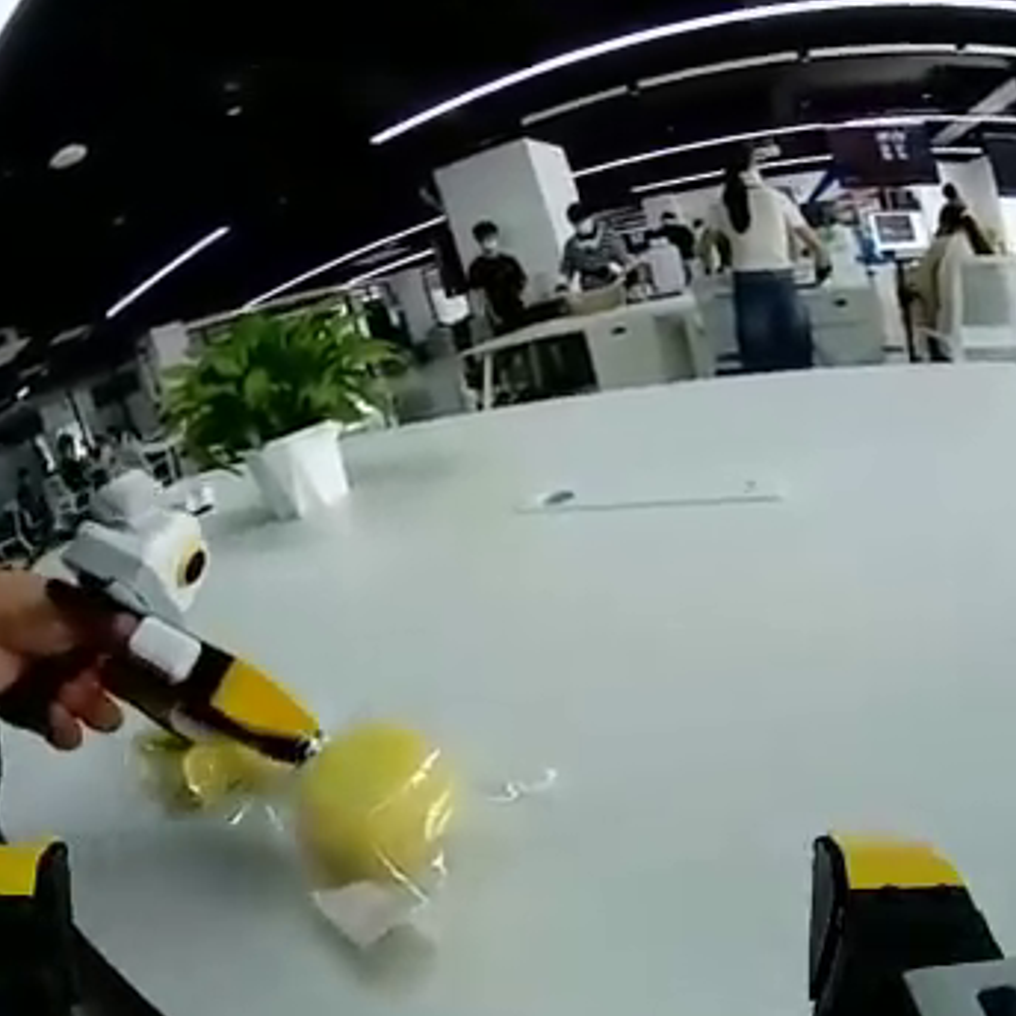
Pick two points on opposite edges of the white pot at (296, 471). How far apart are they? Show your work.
Actual size ~ 14.6 cm
Edges: (259, 491), (345, 459)
Apparent size = sqrt((345 - 259)**2 + (491 - 459)**2) = 92 px
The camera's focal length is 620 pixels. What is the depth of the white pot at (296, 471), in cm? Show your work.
Distance from the camera = focal length * actual size / apparent size = 620 * 14.6 / 92 = 98.4 cm
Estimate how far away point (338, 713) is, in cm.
41.8
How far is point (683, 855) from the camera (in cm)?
23.0
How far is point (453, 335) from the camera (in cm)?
529.1
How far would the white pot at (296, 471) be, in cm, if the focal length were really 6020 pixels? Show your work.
Distance from the camera = focal length * actual size / apparent size = 6020 * 14.6 / 92 = 955.3 cm
